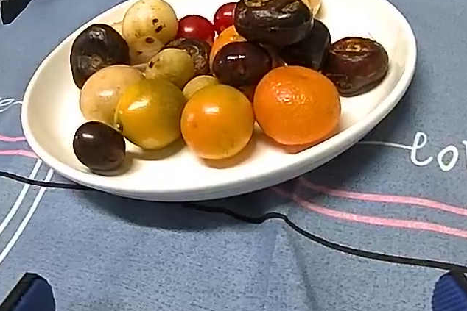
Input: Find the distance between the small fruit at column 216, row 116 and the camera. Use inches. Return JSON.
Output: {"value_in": 8.7}
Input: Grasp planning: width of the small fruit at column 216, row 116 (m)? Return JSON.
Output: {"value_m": 0.037}
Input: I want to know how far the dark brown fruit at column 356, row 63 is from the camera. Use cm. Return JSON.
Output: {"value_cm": 25.5}
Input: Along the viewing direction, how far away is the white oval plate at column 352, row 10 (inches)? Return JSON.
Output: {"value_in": 12.6}
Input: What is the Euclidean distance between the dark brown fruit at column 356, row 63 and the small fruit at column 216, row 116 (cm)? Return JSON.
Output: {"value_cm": 9.1}
